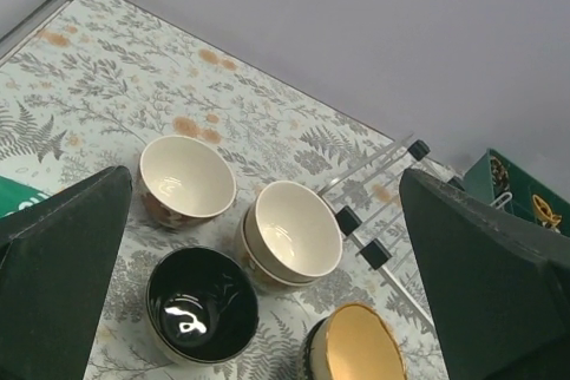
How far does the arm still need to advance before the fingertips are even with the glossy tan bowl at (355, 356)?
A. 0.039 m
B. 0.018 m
A
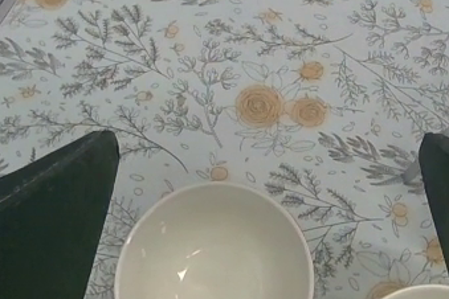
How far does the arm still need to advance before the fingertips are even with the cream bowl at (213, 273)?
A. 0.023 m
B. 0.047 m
B
